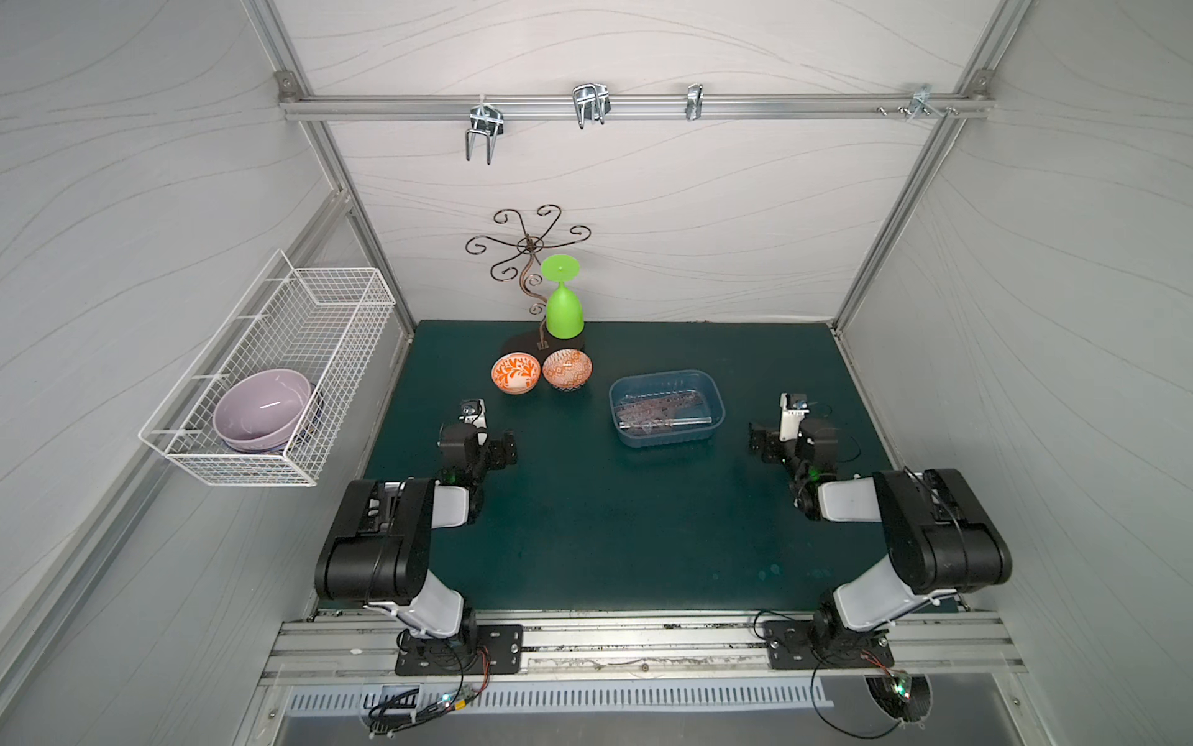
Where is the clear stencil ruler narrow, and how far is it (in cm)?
(633, 406), 105.0 cm
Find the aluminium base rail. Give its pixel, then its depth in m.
(561, 648), 0.764 m
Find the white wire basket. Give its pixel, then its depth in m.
(307, 339), 0.771 m
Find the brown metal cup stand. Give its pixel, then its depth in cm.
(504, 273), 87.3 cm
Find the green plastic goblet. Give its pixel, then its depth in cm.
(564, 320), 95.5 cm
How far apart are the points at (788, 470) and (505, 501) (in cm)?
55.7
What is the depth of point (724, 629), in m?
0.782
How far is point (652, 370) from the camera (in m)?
1.063
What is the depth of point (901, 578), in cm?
49.6
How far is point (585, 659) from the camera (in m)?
0.746
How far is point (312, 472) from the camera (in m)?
0.593
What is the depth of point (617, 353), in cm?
120.0
